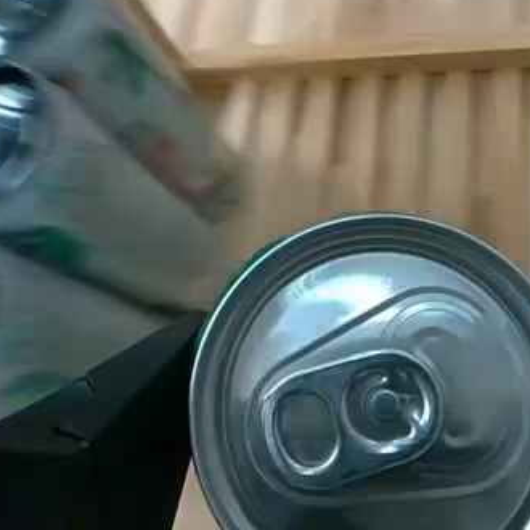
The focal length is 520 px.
what move, relative to the hand itself, reaches the slim can @ 24,177
(in mm) No need to be exact.
96 millimeters left, 22 millimeters up, 51 millimeters forward
